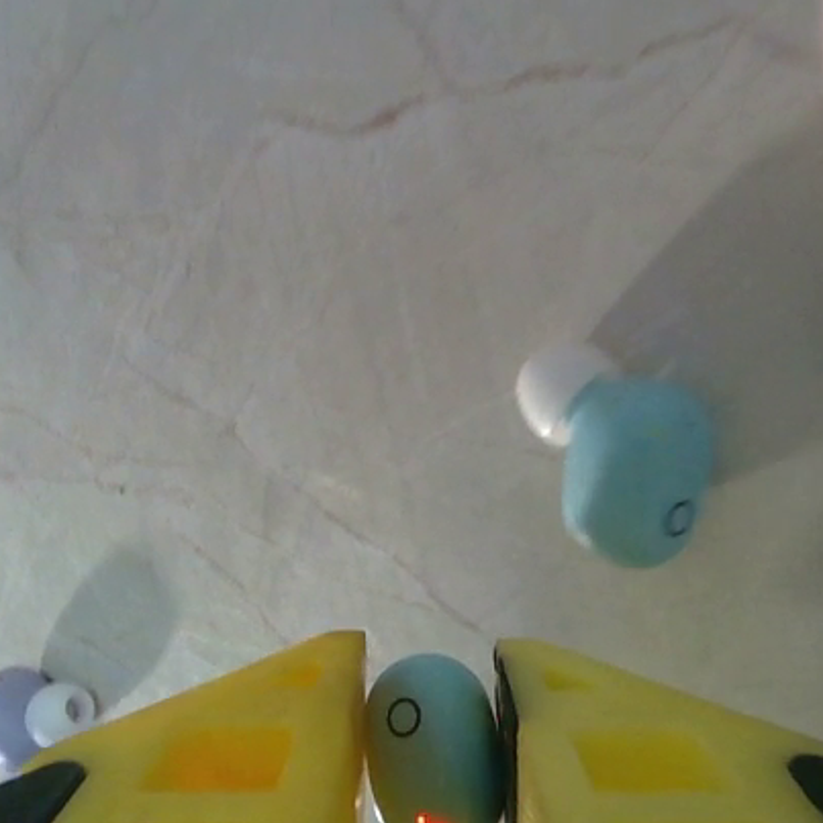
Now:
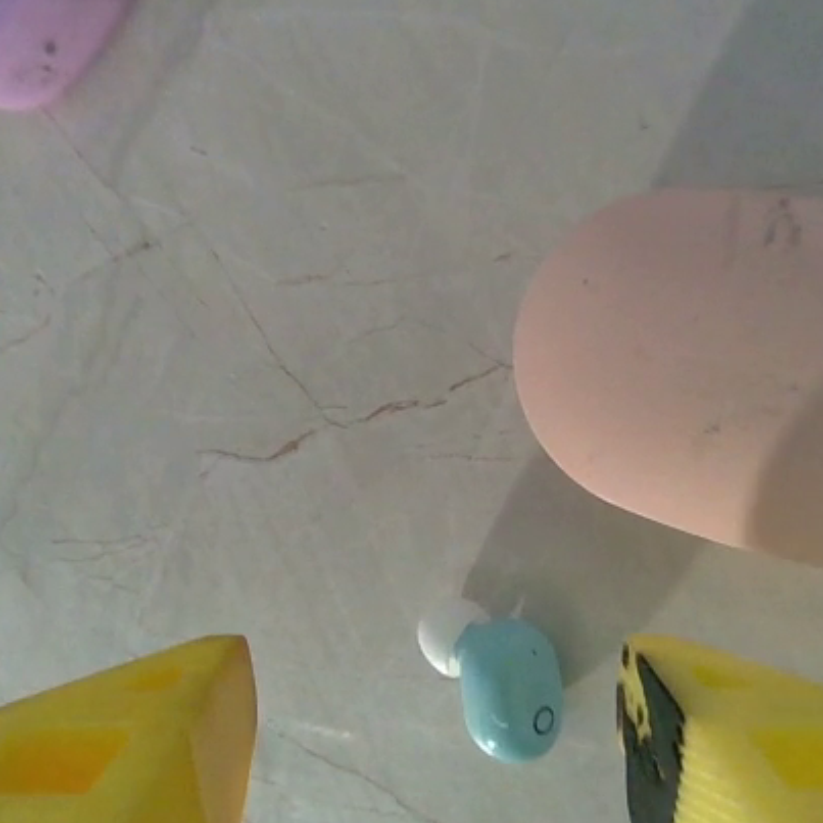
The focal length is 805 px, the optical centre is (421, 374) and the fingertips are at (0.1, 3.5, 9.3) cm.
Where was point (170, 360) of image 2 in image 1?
out of view
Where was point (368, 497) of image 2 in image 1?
[479, 198]
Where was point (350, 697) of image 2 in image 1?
[395, 457]
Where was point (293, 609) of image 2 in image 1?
[343, 336]
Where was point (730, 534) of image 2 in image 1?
out of view
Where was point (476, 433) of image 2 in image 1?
[663, 123]
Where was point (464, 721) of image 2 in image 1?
[561, 507]
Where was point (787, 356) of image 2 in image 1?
out of view
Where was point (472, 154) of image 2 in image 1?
out of view
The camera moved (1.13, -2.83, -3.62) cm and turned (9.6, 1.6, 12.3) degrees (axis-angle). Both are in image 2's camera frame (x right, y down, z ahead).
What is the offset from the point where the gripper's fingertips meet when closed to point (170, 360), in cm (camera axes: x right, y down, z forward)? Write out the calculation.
Same point in image 1: out of view, so can't triangulate
Estimated depth: about 16.6 cm
Right of the camera = (x - centre x) * depth / focal length = (170 - 421) * 16.6 / 805 = -5.2 cm
Down from the camera = (y - centre y) * depth / focal length = (360 - 374) * 16.6 / 805 = -0.3 cm
Offset = (right, down, depth) - fingertips = (-5.2, -0.3, 16.6) - (0.1, 3.5, 9.3) = (-5.3, -3.8, 7.3) cm
Between the fingers? no
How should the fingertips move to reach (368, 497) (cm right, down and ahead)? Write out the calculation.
Same point in image 1: (479, 198)
Lens distortion: small
Without the rotation = (479, 198) rotated by (-9.6, -1.6, -12.3) degrees = (432, 329)
Disparity in y = 329 - 497 = -168 px
Pixels from centre = 329 - 374 = -45 px
Depth = (focal length * move down - pixels from centre * move ahead) / disparity = (805 * (-2.83) - (-45) * (-3.62)) / (-168) = (-2278.15 - 162.9) / (-168) = -2441.05 / (-168) = 14.5 cm
Right of the camera = (x - centre x) * depth / focal length = (368 - 421) * 14.5 / 805 = -1.0 cm
Down from the camera = (y - centre y) * depth / focal length = (497 - 374) * 14.5 / 805 = 2.2 cm
Offset = (right, down, depth) - fingertips = (-1.0, 2.2, 14.5) - (0.1, 3.5, 9.3) = (-1.1, -1.3, 5.2) cm
Between the fingers? no
